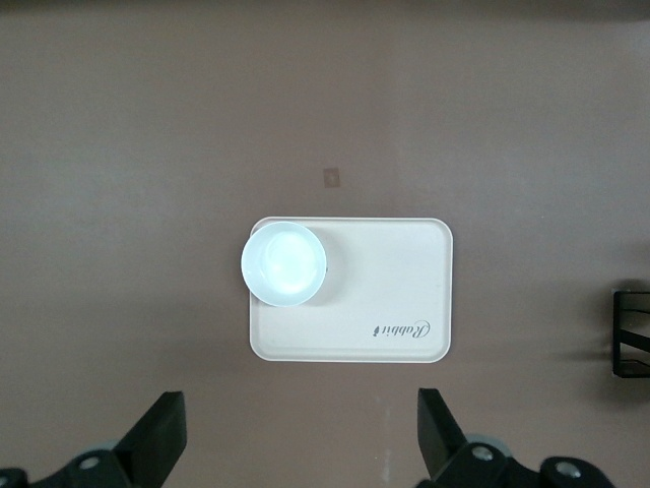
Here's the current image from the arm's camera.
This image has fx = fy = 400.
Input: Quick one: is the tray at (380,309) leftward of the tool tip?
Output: no
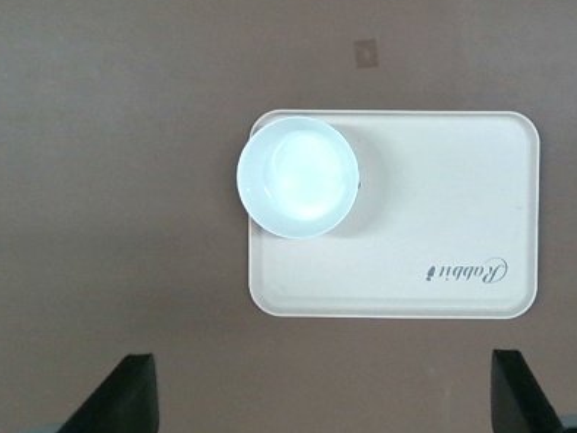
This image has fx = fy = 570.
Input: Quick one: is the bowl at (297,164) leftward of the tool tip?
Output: yes
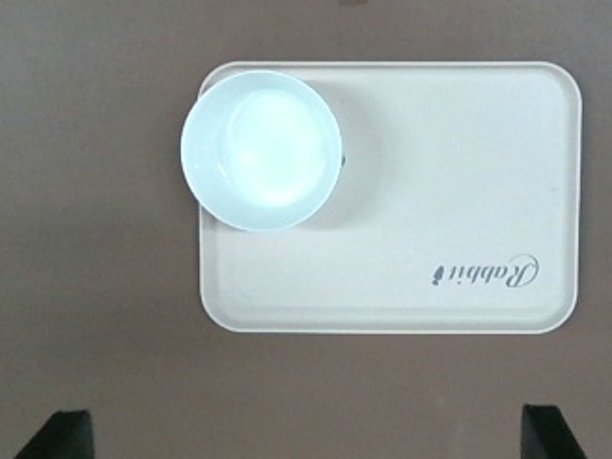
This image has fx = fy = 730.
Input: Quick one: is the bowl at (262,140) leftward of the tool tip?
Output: yes
